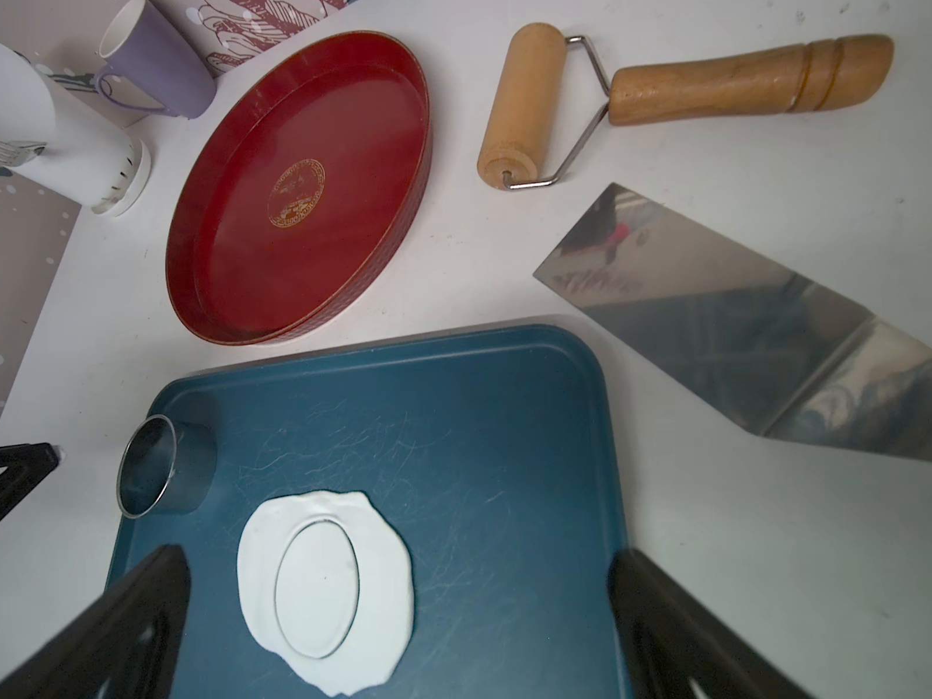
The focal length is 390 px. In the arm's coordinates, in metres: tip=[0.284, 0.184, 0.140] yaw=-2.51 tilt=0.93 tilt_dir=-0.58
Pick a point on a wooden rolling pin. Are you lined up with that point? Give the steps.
Wooden rolling pin: pixel (824, 75)
Spot straight below the gripper: (524, 543)
Error right in the image: about 0.165 m
Error up in the image: about 0.193 m
Image right, in the arm's axes = (cos(yaw), sin(yaw)) = (cos(-2.51), sin(-2.51)) = (-0.807, -0.590)
Image up, in the arm's axes = (-sin(yaw), cos(yaw)) = (0.590, -0.807)
Move = error right * image right + error up * image up = 0.165 * (-0.807, -0.590) + 0.193 * (0.590, -0.807) = (-0.019, -0.253) m
New position = tip + move = (0.284, 0.184) + (-0.019, -0.253) = (0.265, -0.069) m
Length of the move = sqrt((-0.019)^2 + (-0.253)^2) = 0.254 m
Lined up (within 0.02 m)? 0.254 >= 0.02, so no
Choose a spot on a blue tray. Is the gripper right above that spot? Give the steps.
Blue tray: pixel (462, 425)
Spot straight below the gripper: (524, 543)
Error right in the image: about -0.030 m
Error up in the image: about 0.058 m
Image right, in the arm's axes = (cos(yaw), sin(yaw)) = (cos(-2.51), sin(-2.51)) = (-0.807, -0.590)
Image up, in the arm's axes = (-sin(yaw), cos(yaw)) = (0.590, -0.807)
Move = error right * image right + error up * image up = -0.030 * (-0.807, -0.590) + 0.058 * (0.590, -0.807) = (0.058, -0.029) m
New position = tip + move = (0.284, 0.184) + (0.058, -0.029) = (0.342, 0.155) m
Length of the move = sqrt(0.058^2 + (-0.029)^2) = 0.065 m
Lined up (within 0.02 m)? 0.065 >= 0.02, so no
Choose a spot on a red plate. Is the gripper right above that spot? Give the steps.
Red plate: pixel (303, 192)
Spot straight below the gripper: (524, 543)
Error right in the image: about -0.180 m
Error up in the image: about 0.276 m
Image right, in the arm's axes = (cos(yaw), sin(yaw)) = (cos(-2.51), sin(-2.51)) = (-0.807, -0.590)
Image up, in the arm's axes = (-sin(yaw), cos(yaw)) = (0.590, -0.807)
Move = error right * image right + error up * image up = -0.180 * (-0.807, -0.590) + 0.276 * (0.590, -0.807) = (0.308, -0.117) m
New position = tip + move = (0.284, 0.184) + (0.308, -0.117) = (0.592, 0.067) m
Length of the move = sqrt(0.308^2 + (-0.117)^2) = 0.329 m
Lined up (within 0.02 m)? 0.329 >= 0.02, so no
